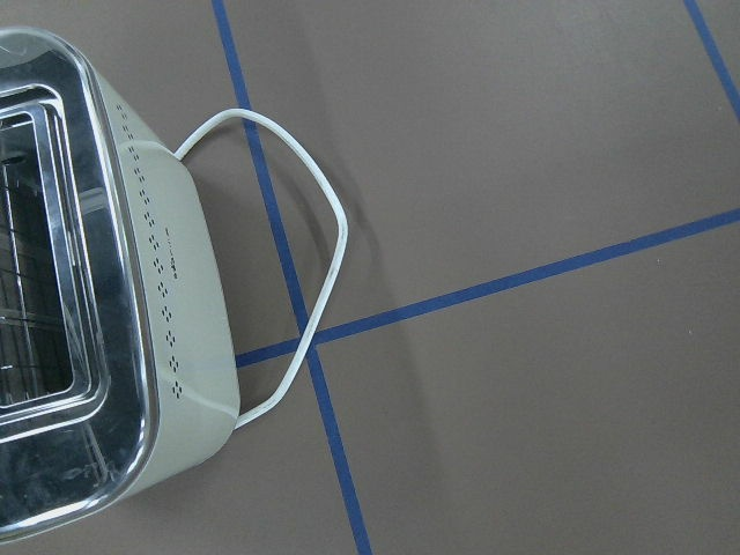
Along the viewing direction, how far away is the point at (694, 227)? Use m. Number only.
0.43

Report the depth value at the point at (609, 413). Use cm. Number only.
41

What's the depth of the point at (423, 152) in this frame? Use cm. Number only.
45

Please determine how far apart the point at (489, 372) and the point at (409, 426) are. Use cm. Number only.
7

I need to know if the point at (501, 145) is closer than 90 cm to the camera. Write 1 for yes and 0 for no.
1

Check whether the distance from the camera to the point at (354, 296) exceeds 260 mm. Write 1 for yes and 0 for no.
1

